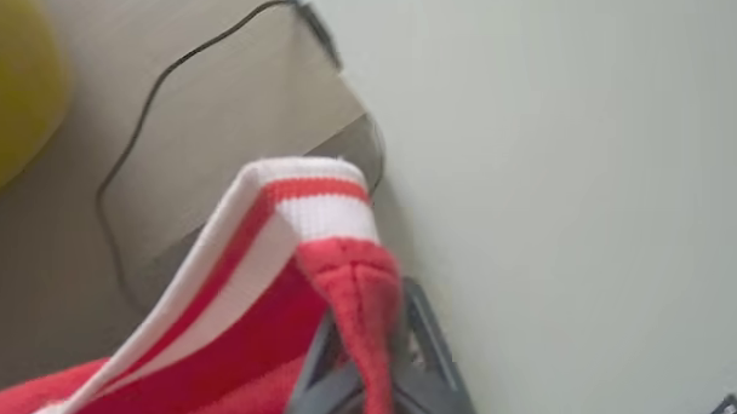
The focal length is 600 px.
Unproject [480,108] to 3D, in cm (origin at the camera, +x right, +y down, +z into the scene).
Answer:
(16.5, -14.7, 88.3)

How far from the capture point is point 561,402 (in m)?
0.788

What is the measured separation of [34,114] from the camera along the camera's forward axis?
544 millimetres

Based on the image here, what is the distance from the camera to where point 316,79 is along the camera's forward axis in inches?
26.58

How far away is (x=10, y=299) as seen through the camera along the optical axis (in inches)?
26.08

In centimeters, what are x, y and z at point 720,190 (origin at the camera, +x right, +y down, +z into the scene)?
(49.1, -2.3, 82.1)

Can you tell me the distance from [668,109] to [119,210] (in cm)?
75.2

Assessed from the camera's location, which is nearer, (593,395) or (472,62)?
(593,395)

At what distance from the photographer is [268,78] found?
26.77 inches

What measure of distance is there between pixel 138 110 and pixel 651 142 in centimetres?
69.1

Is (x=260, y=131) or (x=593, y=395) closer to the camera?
(x=260, y=131)

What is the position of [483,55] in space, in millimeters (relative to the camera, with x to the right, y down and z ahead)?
(172, -231, 898)

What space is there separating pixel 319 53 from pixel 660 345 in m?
0.584

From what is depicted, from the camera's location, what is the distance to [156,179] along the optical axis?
669mm

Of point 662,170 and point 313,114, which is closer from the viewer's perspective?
point 313,114

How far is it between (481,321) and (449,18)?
1.511 ft

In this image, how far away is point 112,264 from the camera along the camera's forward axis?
65.8 centimetres

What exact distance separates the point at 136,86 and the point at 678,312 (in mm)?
752

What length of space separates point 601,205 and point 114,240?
2.089 feet

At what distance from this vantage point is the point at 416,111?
891mm

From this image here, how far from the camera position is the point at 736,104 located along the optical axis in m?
0.843

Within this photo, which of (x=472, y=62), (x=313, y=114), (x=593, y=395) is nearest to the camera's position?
(x=313, y=114)

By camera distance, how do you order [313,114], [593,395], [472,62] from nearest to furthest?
[313,114], [593,395], [472,62]
